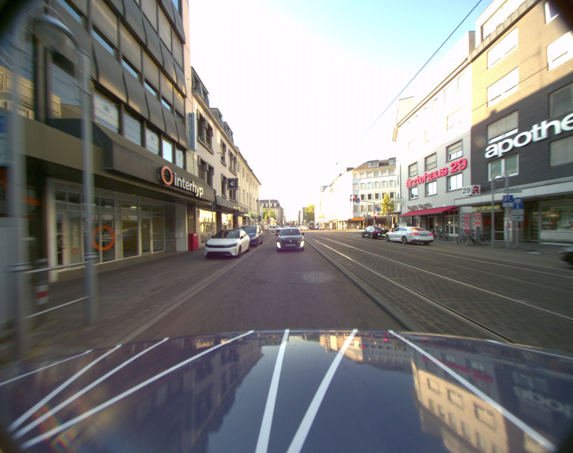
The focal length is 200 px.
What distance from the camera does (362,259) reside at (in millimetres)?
8990

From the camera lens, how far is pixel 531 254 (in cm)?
1069

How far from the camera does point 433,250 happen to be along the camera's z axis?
12319 millimetres

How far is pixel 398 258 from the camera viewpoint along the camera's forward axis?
9013 millimetres

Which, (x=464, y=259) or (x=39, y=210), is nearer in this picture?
(x=39, y=210)

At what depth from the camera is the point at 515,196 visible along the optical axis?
43.3 feet

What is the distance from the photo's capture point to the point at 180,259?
1073 centimetres

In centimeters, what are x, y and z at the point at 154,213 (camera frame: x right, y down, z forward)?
(-912, -106, 1377)

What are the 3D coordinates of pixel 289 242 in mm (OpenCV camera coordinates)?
(107, 836, 12587)

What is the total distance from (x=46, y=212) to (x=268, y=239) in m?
19.5

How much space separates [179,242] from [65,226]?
593 centimetres

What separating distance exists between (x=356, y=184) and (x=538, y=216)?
4445cm

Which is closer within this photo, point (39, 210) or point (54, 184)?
point (39, 210)

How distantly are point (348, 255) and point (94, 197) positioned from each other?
38.2ft

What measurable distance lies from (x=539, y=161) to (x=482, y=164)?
402 cm

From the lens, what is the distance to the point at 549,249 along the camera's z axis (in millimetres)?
11572

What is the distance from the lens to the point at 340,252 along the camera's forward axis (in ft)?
37.4

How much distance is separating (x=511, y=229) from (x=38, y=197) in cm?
2516

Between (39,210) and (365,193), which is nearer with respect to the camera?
(39,210)

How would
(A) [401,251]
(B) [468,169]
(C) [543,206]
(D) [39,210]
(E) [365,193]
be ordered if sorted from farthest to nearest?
(E) [365,193] → (B) [468,169] → (C) [543,206] → (A) [401,251] → (D) [39,210]

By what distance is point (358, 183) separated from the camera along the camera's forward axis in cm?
5564

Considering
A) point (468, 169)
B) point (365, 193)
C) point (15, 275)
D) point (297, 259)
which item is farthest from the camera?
point (365, 193)

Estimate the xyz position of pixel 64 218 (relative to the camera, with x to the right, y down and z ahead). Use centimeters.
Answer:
(-811, -36, 732)
